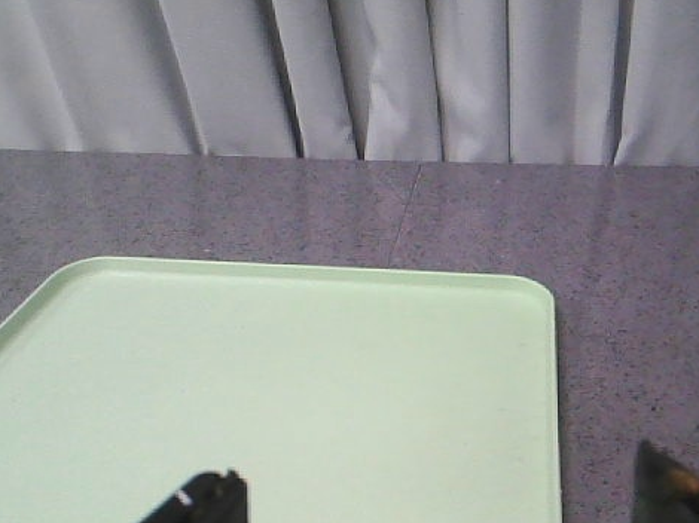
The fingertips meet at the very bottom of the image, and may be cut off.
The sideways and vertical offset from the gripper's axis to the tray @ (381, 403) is 2.9 cm to the left and 12.9 cm down.
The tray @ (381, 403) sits 32.1 cm from the gripper's fingertips.
